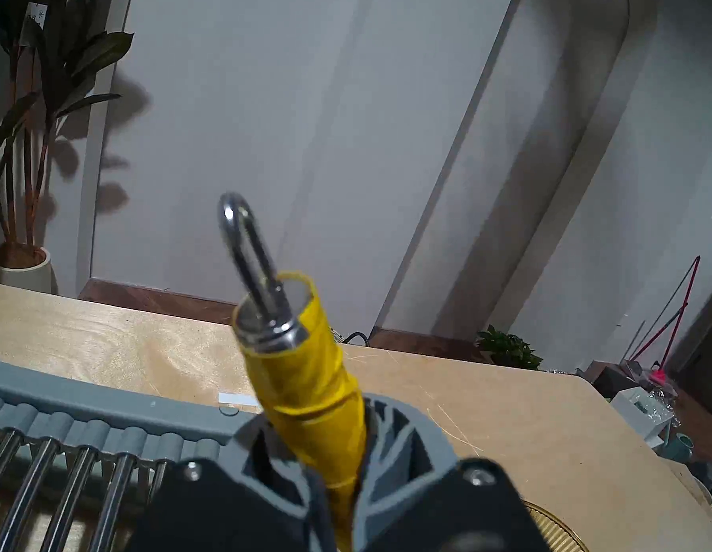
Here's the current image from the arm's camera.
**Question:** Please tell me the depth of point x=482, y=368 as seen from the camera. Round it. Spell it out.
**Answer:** fifty centimetres

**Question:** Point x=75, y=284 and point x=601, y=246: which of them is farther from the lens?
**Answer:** point x=601, y=246

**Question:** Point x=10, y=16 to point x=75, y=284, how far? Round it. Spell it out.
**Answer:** ninety-seven centimetres

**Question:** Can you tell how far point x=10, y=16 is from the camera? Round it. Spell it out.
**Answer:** eighty-one centimetres

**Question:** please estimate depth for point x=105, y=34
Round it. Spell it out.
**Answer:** one hundred three centimetres

